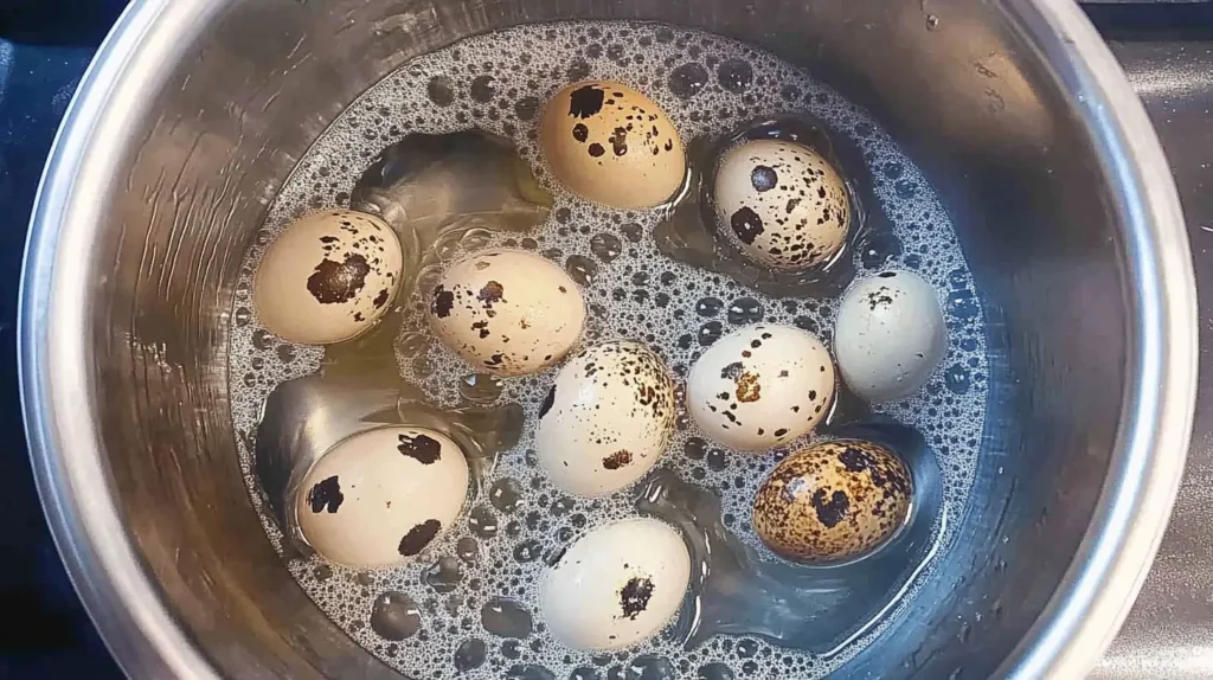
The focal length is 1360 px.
Input: Can you measure the quail egg near (383,495) to the spot at (335,192)? Report lengths in cm.
Output: About 6.8 centimeters apart.
Input: How far away from the viewer does the quail egg near (383,495) sit? Report lengths in cm.
Output: Close to 24.8 centimeters.
Input: In this image, is the spot at (481,411) over 60 centimeters away from the camera? (Y/N)
Output: N
Input: How far away does the spot at (971,302) sit from the point where this was shot? Report lengths in cm.
Output: 27.3 centimeters.
